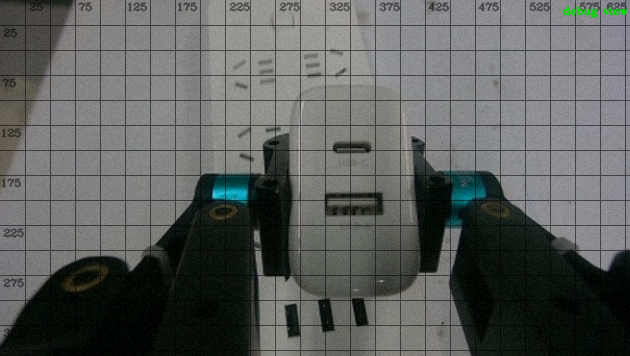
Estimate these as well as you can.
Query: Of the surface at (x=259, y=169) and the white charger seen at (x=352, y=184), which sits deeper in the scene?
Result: The surface at (x=259, y=169).
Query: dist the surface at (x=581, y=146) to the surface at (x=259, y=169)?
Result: 19 cm.
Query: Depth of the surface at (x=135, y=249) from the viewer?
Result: 17 cm.
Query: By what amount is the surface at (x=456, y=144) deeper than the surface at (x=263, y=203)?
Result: 11 cm.
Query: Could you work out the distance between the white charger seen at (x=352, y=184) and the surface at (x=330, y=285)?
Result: 3 cm.
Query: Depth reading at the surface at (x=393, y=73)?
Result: 21 cm.
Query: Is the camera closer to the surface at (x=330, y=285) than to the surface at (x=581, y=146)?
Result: Yes.
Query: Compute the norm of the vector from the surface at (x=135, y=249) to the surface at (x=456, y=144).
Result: 19 cm.
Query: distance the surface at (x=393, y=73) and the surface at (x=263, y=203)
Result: 16 cm.
